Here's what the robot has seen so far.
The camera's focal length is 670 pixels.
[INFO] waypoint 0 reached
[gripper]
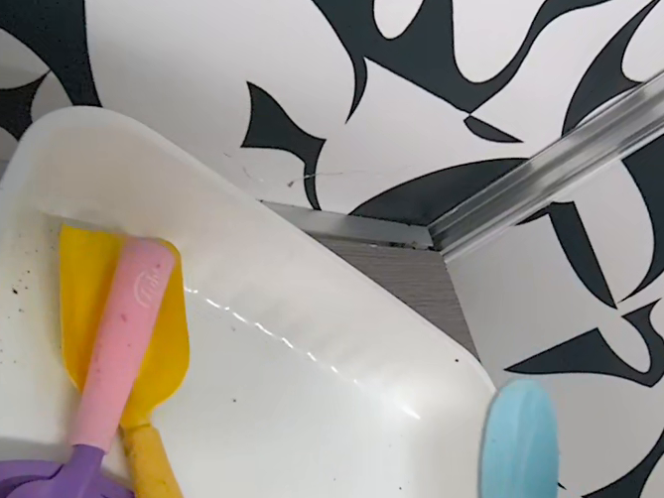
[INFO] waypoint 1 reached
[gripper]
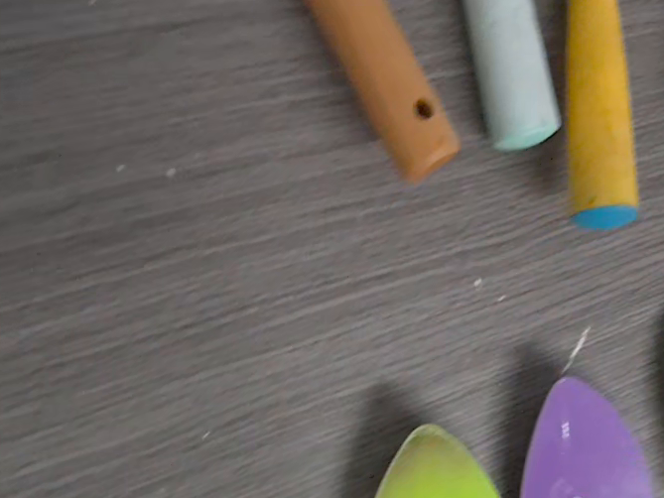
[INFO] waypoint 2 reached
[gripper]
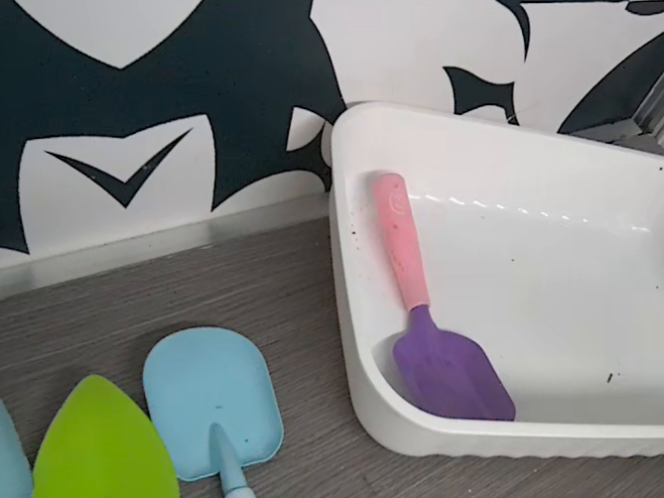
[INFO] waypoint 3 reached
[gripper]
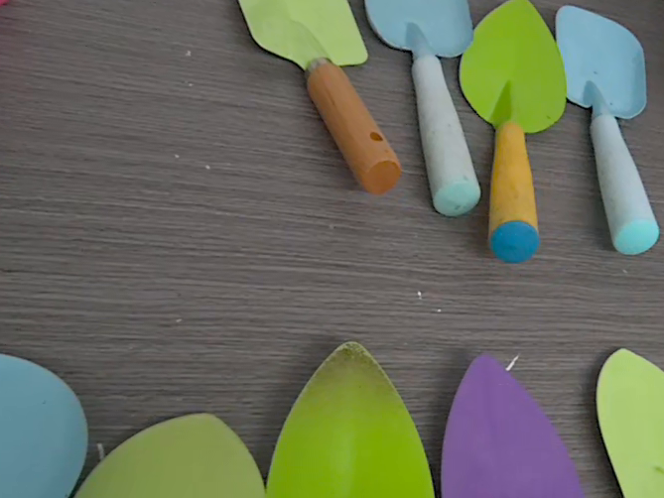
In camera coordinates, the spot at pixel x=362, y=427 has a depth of 27.5 centimeters.
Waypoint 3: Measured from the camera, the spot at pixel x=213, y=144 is 35.5 centimeters away.
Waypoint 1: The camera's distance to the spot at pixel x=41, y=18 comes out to 22.0 centimeters.
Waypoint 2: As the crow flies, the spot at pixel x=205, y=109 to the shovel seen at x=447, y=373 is 22.0 centimeters.
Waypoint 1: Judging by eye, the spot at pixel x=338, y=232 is 24.5 centimeters from the camera.
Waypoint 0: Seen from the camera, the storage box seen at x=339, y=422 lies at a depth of 45.5 centimeters.
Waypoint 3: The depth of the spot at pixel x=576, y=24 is 47.7 centimeters.
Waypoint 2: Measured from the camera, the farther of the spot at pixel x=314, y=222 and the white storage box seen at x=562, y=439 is the spot at pixel x=314, y=222.
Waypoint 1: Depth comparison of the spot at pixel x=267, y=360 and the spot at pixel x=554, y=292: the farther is the spot at pixel x=554, y=292.
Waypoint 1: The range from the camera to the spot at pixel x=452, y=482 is 24.0 centimeters.
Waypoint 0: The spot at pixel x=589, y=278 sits 64.0 centimeters from the camera.
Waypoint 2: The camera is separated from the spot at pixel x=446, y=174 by 53.0 centimeters.
